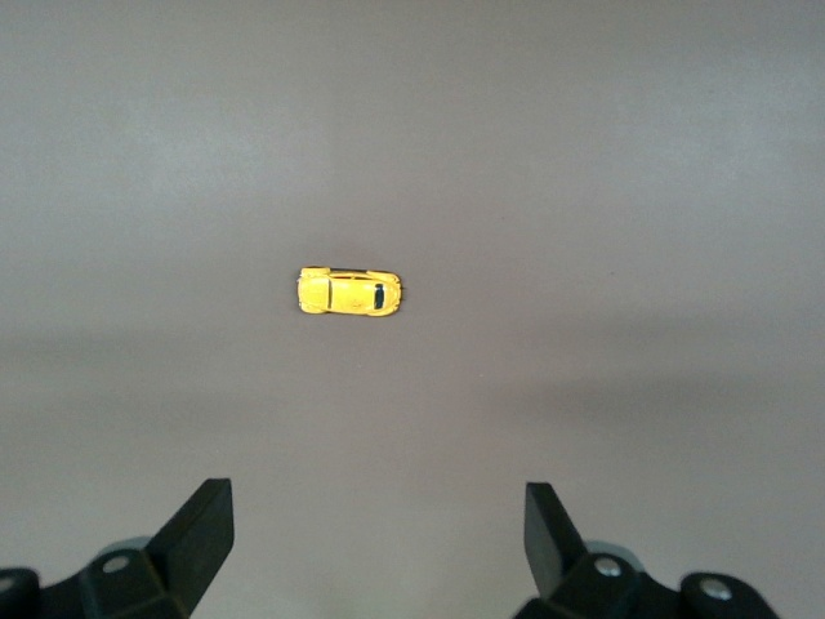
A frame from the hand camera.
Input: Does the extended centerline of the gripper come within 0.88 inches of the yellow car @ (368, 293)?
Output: No.
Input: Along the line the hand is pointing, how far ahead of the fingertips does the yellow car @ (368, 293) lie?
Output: 13 inches.
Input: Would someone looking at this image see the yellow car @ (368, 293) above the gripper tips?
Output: Yes.
